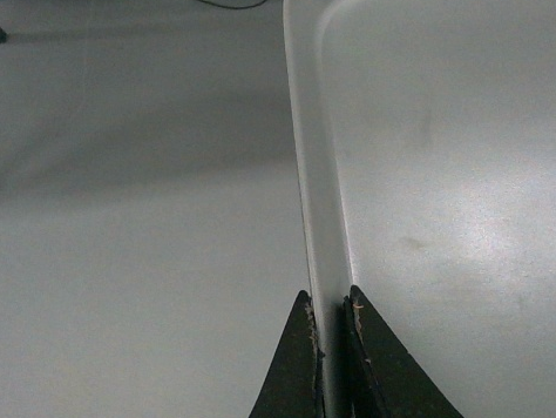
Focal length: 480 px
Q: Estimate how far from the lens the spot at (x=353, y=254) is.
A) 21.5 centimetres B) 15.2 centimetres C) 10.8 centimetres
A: C
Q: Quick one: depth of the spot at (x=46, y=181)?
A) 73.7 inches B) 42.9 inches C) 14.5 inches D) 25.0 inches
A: B
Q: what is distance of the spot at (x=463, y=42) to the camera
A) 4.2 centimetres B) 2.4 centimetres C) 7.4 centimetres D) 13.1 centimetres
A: D
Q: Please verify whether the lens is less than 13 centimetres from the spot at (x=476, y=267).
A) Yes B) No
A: A
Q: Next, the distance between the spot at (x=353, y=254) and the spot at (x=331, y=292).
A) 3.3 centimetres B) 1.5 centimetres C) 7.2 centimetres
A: B
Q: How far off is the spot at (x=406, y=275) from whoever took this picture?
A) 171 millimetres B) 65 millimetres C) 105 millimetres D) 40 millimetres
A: C
